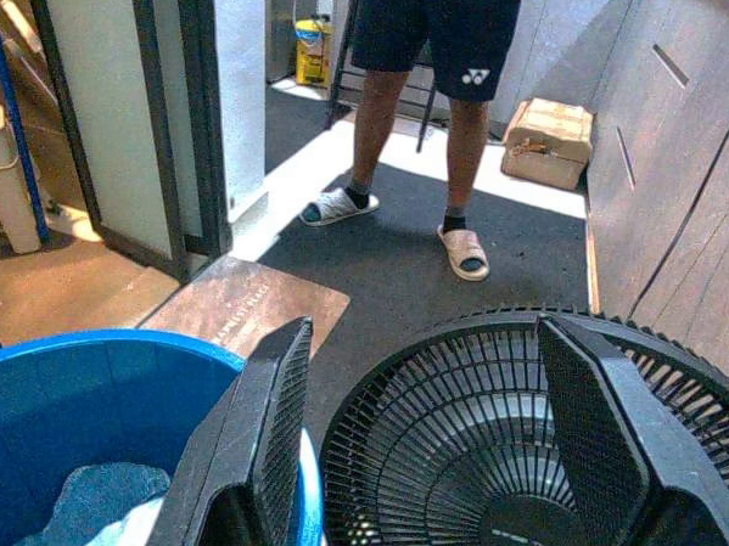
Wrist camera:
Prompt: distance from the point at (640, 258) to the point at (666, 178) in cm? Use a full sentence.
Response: Going straight from the point at (640, 258) to the point at (666, 178) covers 17.0 cm.

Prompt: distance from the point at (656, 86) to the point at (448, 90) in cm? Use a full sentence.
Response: Going straight from the point at (656, 86) to the point at (448, 90) covers 54.0 cm.

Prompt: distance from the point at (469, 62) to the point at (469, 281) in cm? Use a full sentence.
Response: Going straight from the point at (469, 62) to the point at (469, 281) covers 54.6 cm.

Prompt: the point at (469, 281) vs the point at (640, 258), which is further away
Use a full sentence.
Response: Ranking the point at (469, 281) and the point at (640, 258) by depth, the farther comes out as the point at (469, 281).

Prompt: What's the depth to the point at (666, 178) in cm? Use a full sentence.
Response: The estimated depth of the point at (666, 178) from the camera is 100.5 cm.

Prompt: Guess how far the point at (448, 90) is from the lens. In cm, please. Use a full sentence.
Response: Relative to the camera, the point at (448, 90) sits at a depth of 118.9 cm.

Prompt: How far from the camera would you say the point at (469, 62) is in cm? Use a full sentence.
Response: The z-distance from the camera to the point at (469, 62) is 112.4 cm.

